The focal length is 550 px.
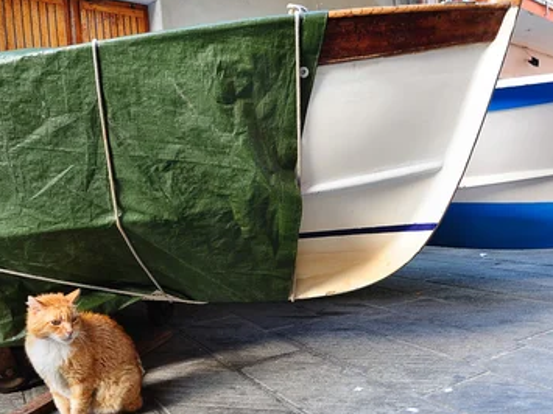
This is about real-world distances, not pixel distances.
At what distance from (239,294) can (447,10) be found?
1.50 metres

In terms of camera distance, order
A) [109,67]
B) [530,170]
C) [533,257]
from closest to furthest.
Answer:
[109,67]
[530,170]
[533,257]

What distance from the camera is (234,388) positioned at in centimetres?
227

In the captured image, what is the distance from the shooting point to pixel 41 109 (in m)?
2.08

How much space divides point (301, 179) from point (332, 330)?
43.0 inches

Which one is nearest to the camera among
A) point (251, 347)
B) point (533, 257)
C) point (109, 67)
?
point (109, 67)

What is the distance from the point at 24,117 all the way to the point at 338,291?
1537 mm

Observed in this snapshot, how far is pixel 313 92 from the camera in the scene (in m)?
2.21

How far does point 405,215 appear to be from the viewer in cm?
260

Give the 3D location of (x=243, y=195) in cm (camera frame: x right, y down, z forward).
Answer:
(-13, -5, 219)

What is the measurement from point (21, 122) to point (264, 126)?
0.90m

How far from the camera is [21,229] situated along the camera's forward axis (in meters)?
2.18

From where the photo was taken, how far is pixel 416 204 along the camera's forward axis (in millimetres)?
2587

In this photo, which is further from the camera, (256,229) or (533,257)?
(533,257)

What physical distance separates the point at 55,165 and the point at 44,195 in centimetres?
12

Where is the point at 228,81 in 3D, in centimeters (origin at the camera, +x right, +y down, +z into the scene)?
(-18, -46, 207)

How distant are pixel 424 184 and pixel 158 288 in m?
1.31

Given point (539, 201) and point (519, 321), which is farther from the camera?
point (539, 201)

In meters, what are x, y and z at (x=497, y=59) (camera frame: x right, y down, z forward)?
(0.95, -0.63, 2.37)

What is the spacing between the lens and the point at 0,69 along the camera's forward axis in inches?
81.0

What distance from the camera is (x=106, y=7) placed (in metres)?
5.03

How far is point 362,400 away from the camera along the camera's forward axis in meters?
2.04

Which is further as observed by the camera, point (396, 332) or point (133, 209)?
point (396, 332)
